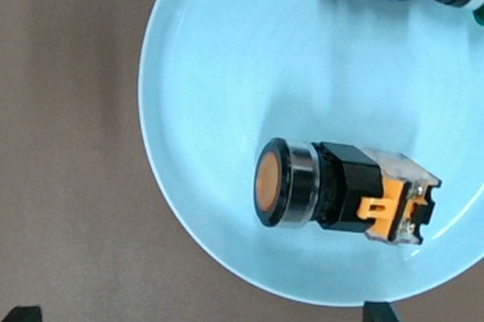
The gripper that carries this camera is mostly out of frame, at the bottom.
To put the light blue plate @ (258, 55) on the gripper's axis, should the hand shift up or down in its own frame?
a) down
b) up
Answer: b
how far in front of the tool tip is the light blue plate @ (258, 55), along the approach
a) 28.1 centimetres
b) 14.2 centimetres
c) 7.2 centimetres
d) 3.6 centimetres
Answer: c
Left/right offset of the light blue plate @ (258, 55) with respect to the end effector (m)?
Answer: right: 0.018 metres
